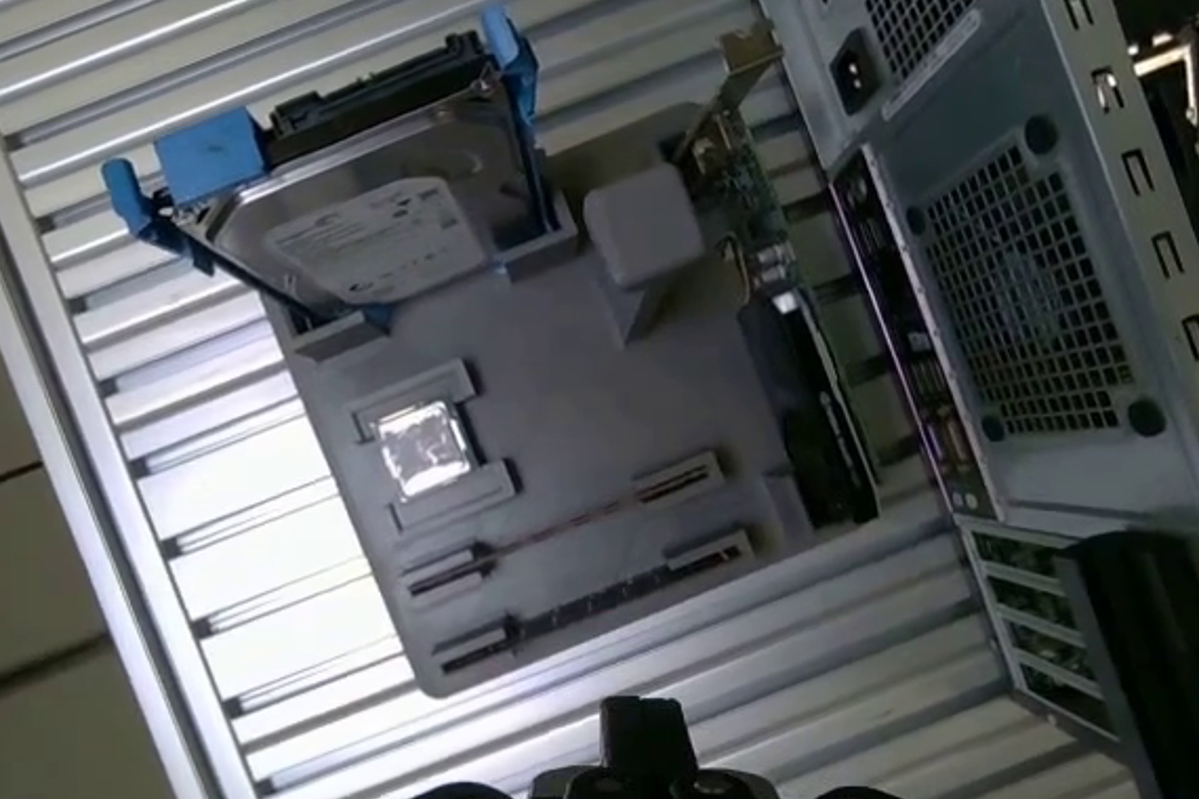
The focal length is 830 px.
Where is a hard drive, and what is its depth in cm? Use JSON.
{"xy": [362, 238], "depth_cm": 28.2}
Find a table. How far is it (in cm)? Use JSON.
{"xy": [144, 101], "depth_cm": 37.6}
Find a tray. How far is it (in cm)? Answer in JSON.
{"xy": [583, 419], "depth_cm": 37.0}
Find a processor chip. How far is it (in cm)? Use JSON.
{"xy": [425, 448], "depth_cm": 36.0}
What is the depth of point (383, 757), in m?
0.382
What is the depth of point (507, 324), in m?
0.369
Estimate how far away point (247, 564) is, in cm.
38.0
